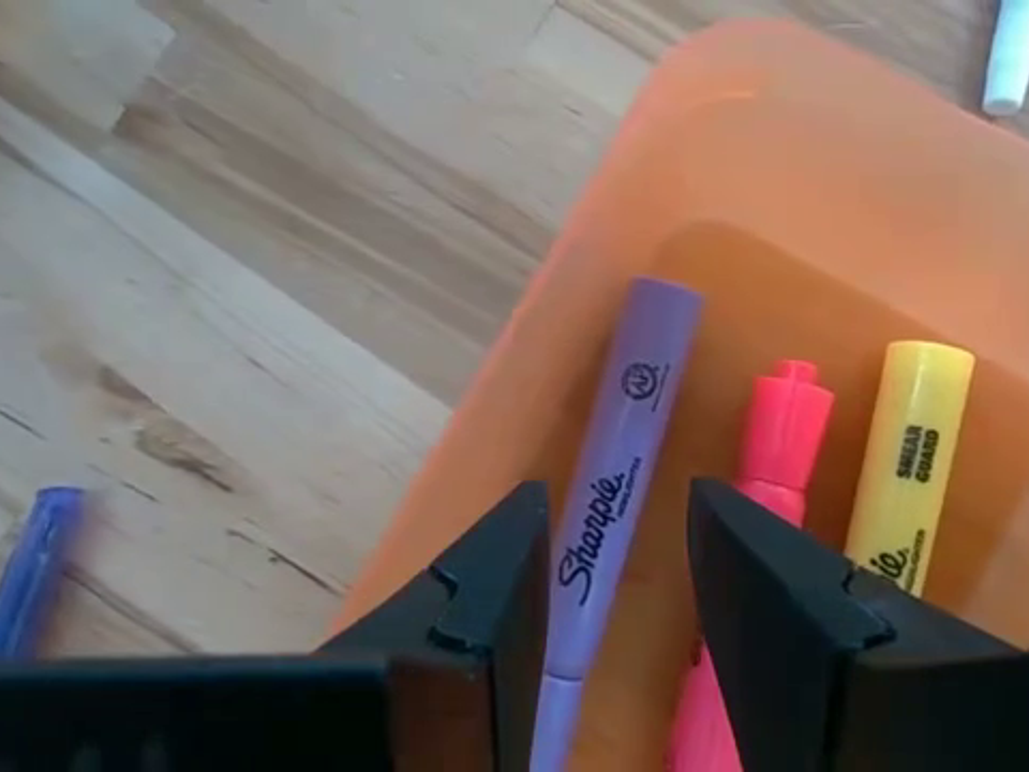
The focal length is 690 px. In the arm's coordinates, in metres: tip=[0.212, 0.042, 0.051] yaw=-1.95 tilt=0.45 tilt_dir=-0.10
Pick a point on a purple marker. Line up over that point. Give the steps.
Purple marker: at (609, 483)
Going straight down, the gripper lands at: (635, 482)
Error right in the picture: about -0.006 m
Error up in the picture: about 0.000 m
Picture right, in the arm's axes = (cos(yaw), sin(yaw)) = (cos(-1.95), sin(-1.95)) = (-0.370, -0.929)
Picture up, in the arm's axes = (-sin(yaw), cos(yaw)) = (0.929, -0.370)
Move = error right * picture right + error up * picture up = -0.006 * (-0.370, -0.929) + 0.000 * (0.929, -0.370) = (0.002, 0.006) m
New position = tip + move = (0.212, 0.042) + (0.002, 0.006) = (0.214, 0.048) m
Length of the move = sqrt(0.002^2 + 0.006^2) = 0.006 m
Lined up already (within 0.02 m)? 0.006 < 0.02, so yes
